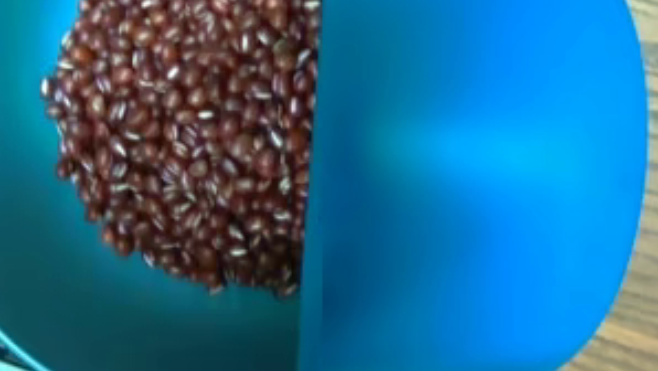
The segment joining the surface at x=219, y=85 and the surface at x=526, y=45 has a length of 13.6 centimeters.
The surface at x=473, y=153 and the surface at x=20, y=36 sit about 16.8 centimeters from each other.
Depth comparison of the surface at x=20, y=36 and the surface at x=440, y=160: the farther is the surface at x=20, y=36.
